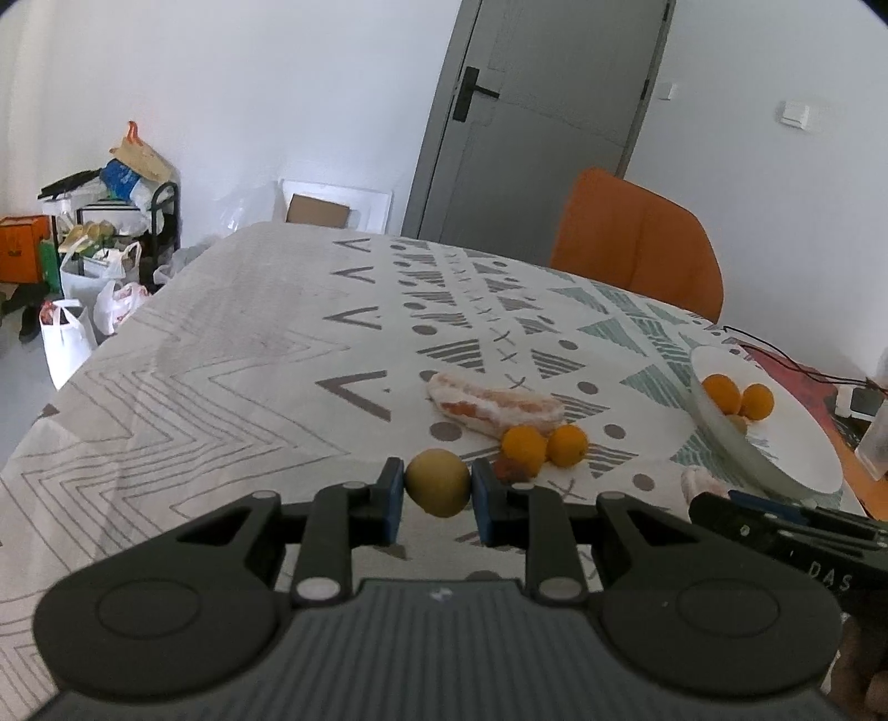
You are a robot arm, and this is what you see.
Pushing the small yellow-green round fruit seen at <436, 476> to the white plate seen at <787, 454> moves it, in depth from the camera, farther
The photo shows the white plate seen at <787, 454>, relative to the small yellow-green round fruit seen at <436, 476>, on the right.
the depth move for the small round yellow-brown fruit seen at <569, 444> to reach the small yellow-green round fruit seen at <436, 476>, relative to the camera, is closer
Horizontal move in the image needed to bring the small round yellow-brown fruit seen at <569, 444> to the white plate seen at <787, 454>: right.
